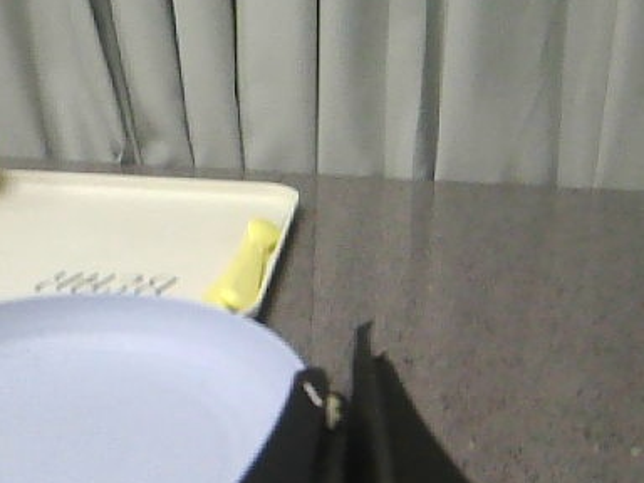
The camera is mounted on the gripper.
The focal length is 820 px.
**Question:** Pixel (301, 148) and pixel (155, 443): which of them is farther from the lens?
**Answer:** Pixel (301, 148)

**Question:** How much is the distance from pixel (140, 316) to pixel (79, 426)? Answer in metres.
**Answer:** 0.075 m

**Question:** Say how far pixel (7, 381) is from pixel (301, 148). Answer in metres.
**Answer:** 0.432 m

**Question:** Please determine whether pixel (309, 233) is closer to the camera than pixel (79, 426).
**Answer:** No

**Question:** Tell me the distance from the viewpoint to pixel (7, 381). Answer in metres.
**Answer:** 0.405 m

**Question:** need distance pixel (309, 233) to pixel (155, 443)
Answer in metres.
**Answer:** 0.293 m

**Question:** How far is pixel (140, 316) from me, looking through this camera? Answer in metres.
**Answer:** 0.434 m

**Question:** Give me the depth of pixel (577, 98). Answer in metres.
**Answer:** 0.744 m

